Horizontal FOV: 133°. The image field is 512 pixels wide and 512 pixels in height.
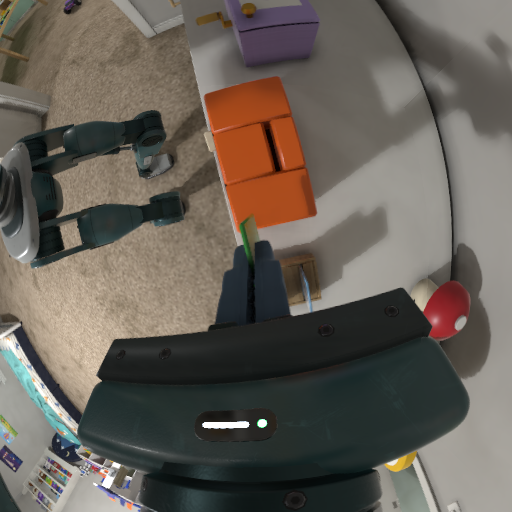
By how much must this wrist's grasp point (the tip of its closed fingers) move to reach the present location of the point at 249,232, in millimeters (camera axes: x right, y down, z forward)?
(-3, -14, -17)

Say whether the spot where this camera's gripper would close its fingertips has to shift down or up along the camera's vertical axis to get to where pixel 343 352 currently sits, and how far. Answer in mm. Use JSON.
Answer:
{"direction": "down", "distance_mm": 25}

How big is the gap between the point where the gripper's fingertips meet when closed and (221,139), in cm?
14.1

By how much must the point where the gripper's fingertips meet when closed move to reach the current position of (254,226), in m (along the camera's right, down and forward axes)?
(-0.001, -0.024, 0.027)

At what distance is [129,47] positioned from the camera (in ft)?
2.609

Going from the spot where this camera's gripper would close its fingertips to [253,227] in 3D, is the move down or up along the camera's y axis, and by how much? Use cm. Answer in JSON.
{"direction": "up", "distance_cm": 2.1}

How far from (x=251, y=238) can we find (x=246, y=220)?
0.47 inches

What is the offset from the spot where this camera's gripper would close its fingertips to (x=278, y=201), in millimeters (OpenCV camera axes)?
(24, -57, 72)

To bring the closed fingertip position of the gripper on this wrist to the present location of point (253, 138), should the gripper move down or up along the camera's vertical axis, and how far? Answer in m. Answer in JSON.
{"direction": "up", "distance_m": 0.123}

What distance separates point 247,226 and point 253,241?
17mm

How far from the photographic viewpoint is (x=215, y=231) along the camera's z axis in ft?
3.600

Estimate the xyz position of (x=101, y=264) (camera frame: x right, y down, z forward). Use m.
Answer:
(-1.012, 0.056, 1.193)

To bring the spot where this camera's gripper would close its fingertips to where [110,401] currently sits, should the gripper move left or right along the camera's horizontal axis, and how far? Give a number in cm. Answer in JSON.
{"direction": "left", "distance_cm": 4.4}

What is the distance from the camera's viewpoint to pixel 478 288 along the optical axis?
262 mm

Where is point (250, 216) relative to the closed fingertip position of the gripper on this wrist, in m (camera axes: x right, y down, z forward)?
(-0.004, -0.030, 0.018)

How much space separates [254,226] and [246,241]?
0.203 ft

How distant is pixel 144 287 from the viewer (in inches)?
47.68

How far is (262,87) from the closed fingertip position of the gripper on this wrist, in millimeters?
188

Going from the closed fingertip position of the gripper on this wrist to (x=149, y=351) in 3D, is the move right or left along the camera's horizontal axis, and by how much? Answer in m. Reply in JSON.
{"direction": "left", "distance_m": 0.036}

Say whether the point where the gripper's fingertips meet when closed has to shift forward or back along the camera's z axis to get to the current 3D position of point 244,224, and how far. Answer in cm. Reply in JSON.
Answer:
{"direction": "back", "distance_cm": 3.2}
